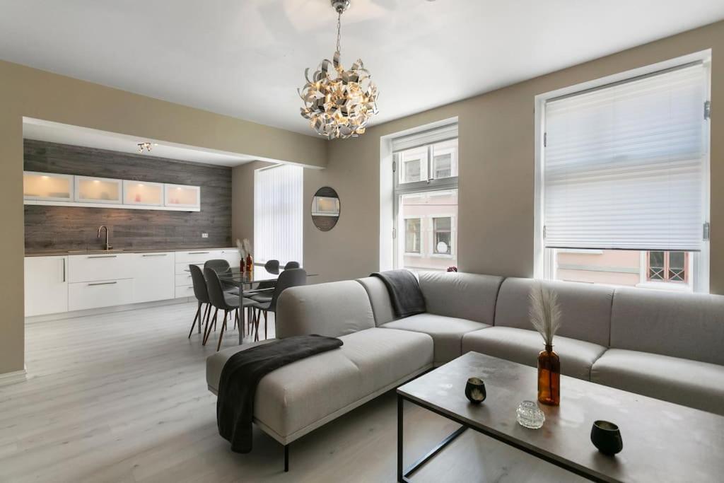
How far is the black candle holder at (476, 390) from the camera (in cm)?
161.3
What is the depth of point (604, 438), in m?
1.23
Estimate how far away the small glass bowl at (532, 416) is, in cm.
143.8
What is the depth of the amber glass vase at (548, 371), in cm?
160.7
